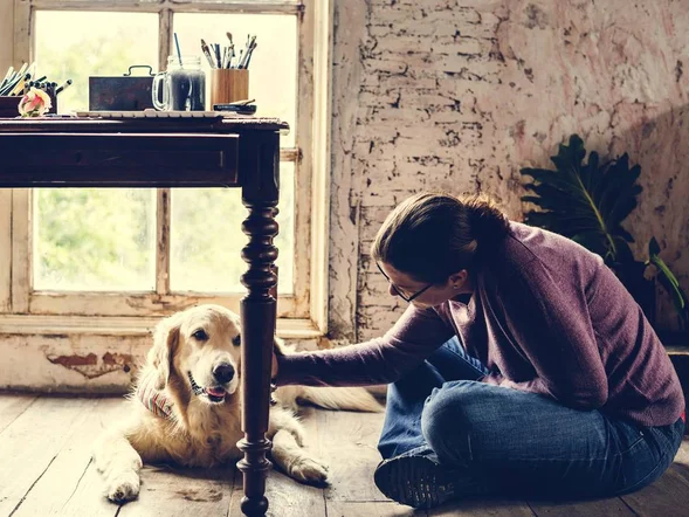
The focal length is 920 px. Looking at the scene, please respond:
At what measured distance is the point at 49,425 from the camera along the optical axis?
2.82 meters

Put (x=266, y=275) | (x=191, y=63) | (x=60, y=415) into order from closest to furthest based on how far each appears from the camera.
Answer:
(x=266, y=275) < (x=191, y=63) < (x=60, y=415)

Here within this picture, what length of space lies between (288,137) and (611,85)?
1132 mm

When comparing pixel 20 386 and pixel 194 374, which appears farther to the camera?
pixel 20 386

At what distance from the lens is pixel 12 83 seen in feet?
7.29

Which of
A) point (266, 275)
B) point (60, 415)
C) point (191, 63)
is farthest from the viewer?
point (60, 415)

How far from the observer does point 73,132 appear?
1.91 metres

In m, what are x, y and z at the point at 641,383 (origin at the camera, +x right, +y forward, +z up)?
(0.70, 2.16, -0.29)

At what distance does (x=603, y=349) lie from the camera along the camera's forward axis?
214 cm

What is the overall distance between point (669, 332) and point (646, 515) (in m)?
1.19

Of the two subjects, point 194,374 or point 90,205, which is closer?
point 194,374

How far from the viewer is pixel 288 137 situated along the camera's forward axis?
3297 millimetres

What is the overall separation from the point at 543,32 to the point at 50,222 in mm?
1848

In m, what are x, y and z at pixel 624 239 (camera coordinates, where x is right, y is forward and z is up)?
(0.94, 3.10, 0.07)

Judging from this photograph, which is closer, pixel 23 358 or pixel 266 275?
pixel 266 275

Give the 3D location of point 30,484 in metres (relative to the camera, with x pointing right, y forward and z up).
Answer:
(-0.77, 2.27, -0.56)

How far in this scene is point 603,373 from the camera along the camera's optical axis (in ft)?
6.78

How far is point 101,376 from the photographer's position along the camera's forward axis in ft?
10.6

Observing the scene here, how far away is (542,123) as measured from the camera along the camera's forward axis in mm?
3139

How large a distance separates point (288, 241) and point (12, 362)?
41.4 inches

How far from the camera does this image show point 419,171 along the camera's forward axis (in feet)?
10.4

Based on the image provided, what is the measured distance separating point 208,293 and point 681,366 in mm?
1612

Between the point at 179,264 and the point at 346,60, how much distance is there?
3.07 feet
